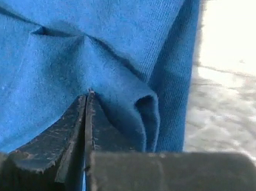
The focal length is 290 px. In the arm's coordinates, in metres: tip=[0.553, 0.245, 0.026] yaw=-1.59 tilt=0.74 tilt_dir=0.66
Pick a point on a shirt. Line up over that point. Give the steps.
Shirt: at (99, 75)
Where the gripper would land: (90, 99)
Gap right in the picture: about 0.006 m
Gap up in the picture: about 0.015 m
Picture right, in the arm's axes = (cos(yaw), sin(yaw)) = (cos(-1.59), sin(-1.59)) = (-0.019, -1.000)
Picture up, in the arm's axes = (-sin(yaw), cos(yaw)) = (1.000, -0.019)
Move = gap right * picture right + gap up * picture up = 0.006 * (-0.019, -1.000) + 0.015 * (1.000, -0.019) = (0.015, -0.006) m
New position = tip + move = (0.553, 0.245) + (0.015, -0.006) = (0.568, 0.239) m
Distance to move = sqrt(0.015^2 + (-0.006)^2) = 0.016 m
Already lined up (within 0.02 m)? 0.016 < 0.02, so yes
